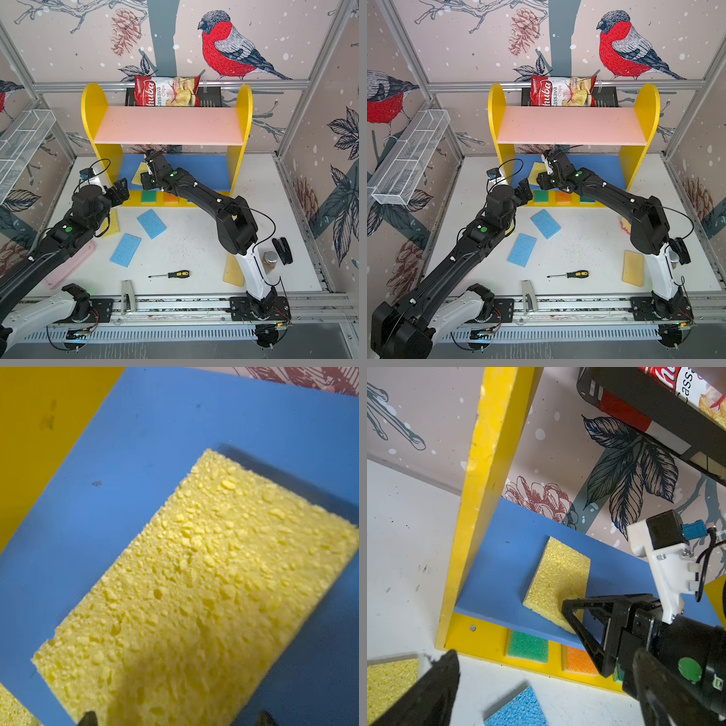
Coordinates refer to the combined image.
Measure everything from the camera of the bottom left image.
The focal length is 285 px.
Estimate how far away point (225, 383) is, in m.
0.168
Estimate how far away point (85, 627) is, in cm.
12.0
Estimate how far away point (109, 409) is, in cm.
18.8
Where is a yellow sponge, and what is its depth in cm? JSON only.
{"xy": [202, 594], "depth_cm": 11.3}
